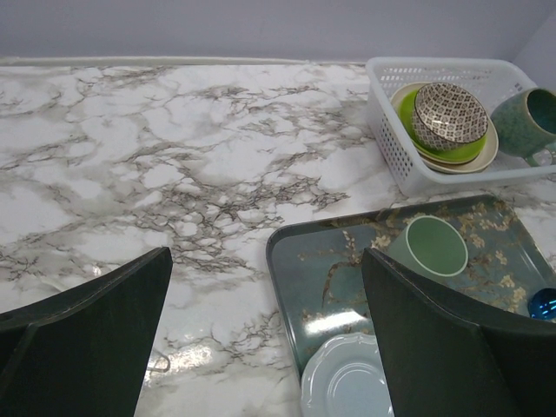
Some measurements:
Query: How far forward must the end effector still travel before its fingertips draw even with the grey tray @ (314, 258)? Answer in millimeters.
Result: 176 mm in the pointing direction.
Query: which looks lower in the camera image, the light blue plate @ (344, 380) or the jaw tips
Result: In the camera image, the light blue plate @ (344, 380) appears lower than the jaw tips.
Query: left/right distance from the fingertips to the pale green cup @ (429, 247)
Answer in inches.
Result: 8.0 in to the right, more or less.
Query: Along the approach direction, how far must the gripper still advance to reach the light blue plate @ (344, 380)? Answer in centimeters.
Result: Estimated 2.2 cm.
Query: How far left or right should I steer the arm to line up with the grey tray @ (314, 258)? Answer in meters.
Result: I'd say 0.054 m to the right.
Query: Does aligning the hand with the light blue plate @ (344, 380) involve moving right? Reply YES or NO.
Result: YES
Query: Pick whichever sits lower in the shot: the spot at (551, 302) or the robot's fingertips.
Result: In the shot, the spot at (551, 302) appears lower than the robot's fingertips.
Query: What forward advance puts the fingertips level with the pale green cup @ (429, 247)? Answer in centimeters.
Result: I'd say 16.9 cm.
